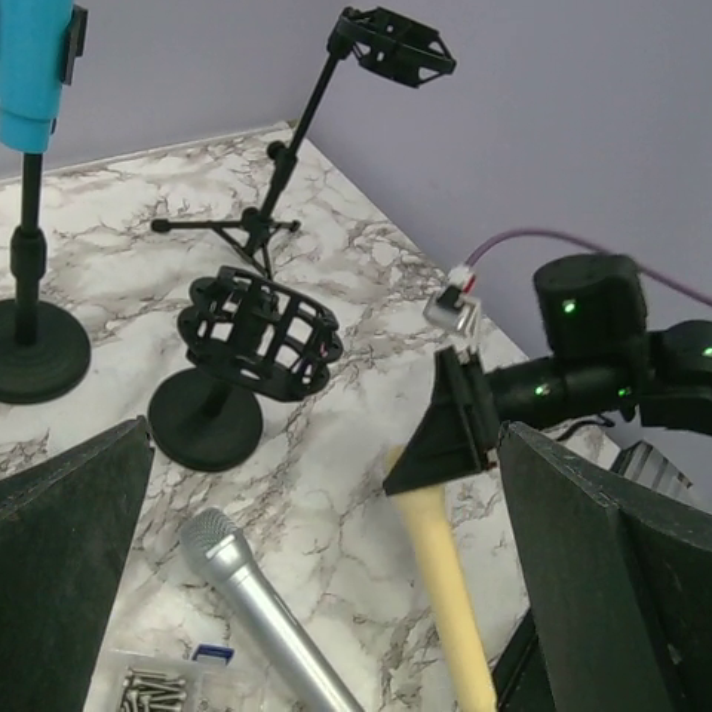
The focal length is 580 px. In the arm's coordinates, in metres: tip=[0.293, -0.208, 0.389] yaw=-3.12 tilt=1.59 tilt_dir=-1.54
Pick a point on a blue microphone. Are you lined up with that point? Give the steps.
Blue microphone: pixel (33, 36)
Where the gripper would land if lowered straight down: (120, 705)
Error right in the image ≈ -0.140 m
Error up in the image ≈ 0.220 m
Image right, in the arm's axes = (cos(yaw), sin(yaw)) = (cos(-3.12), sin(-3.12)) = (-1.000, -0.022)
Image up, in the arm's axes = (-sin(yaw), cos(yaw)) = (0.022, -1.000)
Move = error right × image right + error up × image up = -0.140 × (-1.000, -0.022) + 0.220 × (0.022, -1.000) = (0.145, -0.217) m
Goal = tip + move = (0.293, -0.208) + (0.145, -0.217) = (0.438, -0.425) m
Length of the move = √(0.145² + (-0.217)²) = 0.261 m
Lined up (within 0.02 m)? 0.261 ≥ 0.02, so no
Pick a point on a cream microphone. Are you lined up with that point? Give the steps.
Cream microphone: pixel (422, 508)
Where the gripper would land if lowered straight down: (120, 705)
Error right in the image ≈ 0.182 m
Error up in the image ≈ 0.131 m
Image right, in the arm's axes = (cos(yaw), sin(yaw)) = (cos(-3.12), sin(-3.12)) = (-1.000, -0.022)
Image up, in the arm's axes = (-sin(yaw), cos(yaw)) = (0.022, -1.000)
Move = error right × image right + error up × image up = 0.182 × (-1.000, -0.022) + 0.131 × (0.022, -1.000) = (-0.179, -0.135) m
Goal = tip + move = (0.293, -0.208) + (-0.179, -0.135) = (0.114, -0.343) m
Length of the move = √((-0.179)² + (-0.135)²) = 0.224 m
Lined up (within 0.02 m)? 0.224 ≥ 0.02, so no
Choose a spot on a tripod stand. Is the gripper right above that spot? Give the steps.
Tripod stand: pixel (392, 45)
Where the gripper would land if lowered straight down: (120, 705)
Error right in the image ≈ 0.053 m
Error up in the image ≈ 0.367 m
Image right, in the arm's axes = (cos(yaw), sin(yaw)) = (cos(-3.12), sin(-3.12)) = (-1.000, -0.022)
Image up, in the arm's axes = (-sin(yaw), cos(yaw)) = (0.022, -1.000)
Move = error right × image right + error up × image up = 0.053 × (-1.000, -0.022) + 0.367 × (0.022, -1.000) = (-0.045, -0.368) m
Goal = tip + move = (0.293, -0.208) + (-0.045, -0.368) = (0.248, -0.576) m
Length of the move = √((-0.045)² + (-0.368)²) = 0.371 m
Lined up (within 0.02 m)? 0.371 ≥ 0.02, so no
